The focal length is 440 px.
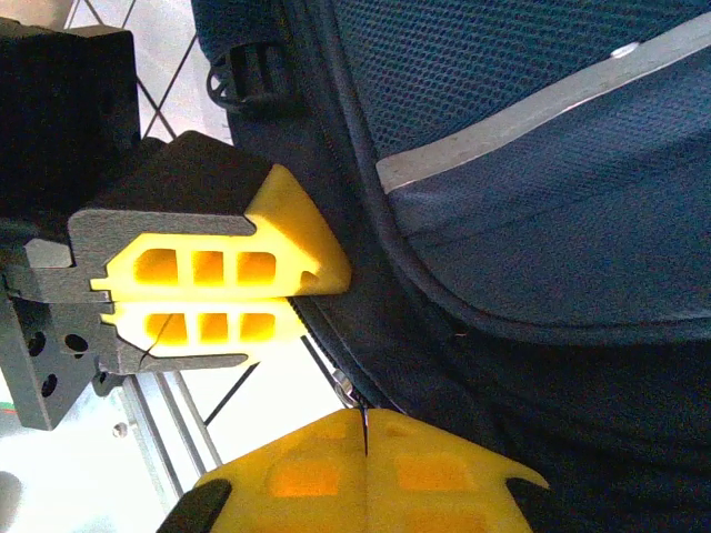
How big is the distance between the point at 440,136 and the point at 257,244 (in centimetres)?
5.4

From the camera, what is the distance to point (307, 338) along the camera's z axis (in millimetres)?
223

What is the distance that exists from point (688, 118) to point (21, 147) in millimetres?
142

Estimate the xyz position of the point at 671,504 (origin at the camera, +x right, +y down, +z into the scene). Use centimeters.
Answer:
(6.2, 4.6, 8.6)

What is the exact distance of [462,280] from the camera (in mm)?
109

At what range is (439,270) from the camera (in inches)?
4.45

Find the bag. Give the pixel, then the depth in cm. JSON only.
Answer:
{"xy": [521, 167], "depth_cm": 9.8}

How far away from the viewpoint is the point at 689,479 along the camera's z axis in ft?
0.28

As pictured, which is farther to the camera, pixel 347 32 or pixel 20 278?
pixel 347 32

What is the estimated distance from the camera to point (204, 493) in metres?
0.06

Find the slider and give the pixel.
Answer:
(344, 388)

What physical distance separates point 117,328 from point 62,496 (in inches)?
14.57

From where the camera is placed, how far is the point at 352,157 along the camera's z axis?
13.3cm

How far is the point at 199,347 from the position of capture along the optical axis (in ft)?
0.41

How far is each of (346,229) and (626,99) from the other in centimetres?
8.0

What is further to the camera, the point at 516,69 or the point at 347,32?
the point at 347,32

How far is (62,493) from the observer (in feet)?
1.23

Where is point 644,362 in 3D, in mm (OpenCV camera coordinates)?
(61, 19, 92)
